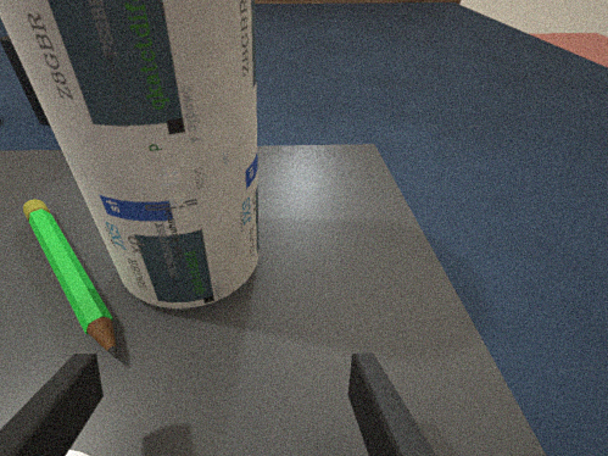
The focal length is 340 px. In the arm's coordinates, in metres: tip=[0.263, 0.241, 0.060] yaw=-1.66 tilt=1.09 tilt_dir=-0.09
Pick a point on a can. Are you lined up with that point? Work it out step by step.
Can: at (143, 82)
Going straight down, the gripper lands at: (232, 410)
Gap right in the image: about -0.017 m
Gap up in the image: about 0.041 m
Image right, in the arm's axes = (cos(yaw), sin(yaw)) = (cos(-1.66), sin(-1.66)) = (-0.089, -0.996)
Image up, in the arm's axes = (-sin(yaw), cos(yaw)) = (0.996, -0.089)
Move = gap right * image right + gap up * image up = -0.017 * (-0.089, -0.996) + 0.041 * (0.996, -0.089) = (0.042, 0.013) m
New position = tip + move = (0.263, 0.241) + (0.042, 0.013) = (0.305, 0.254) m
Distance to move = sqrt(0.042^2 + 0.013^2) = 0.044 m
Lined up (within 0.02 m)? 0.044 >= 0.02, so no
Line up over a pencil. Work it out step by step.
Pencil: at (72, 277)
Going straight down, the gripper lands at: (232, 410)
Gap right in the image: about -0.070 m
Gap up in the image: about 0.053 m
Image right, in the arm's axes = (cos(yaw), sin(yaw)) = (cos(-1.66), sin(-1.66)) = (-0.089, -0.996)
Image up, in the arm's axes = (-sin(yaw), cos(yaw)) = (0.996, -0.089)
Move = gap right * image right + gap up * image up = -0.070 * (-0.089, -0.996) + 0.053 * (0.996, -0.089) = (0.059, 0.065) m
New position = tip + move = (0.263, 0.241) + (0.059, 0.065) = (0.322, 0.306) m
Distance to move = sqrt(0.059^2 + 0.065^2) = 0.088 m
Lined up already (within 0.02 m)? 0.088 >= 0.02, so no
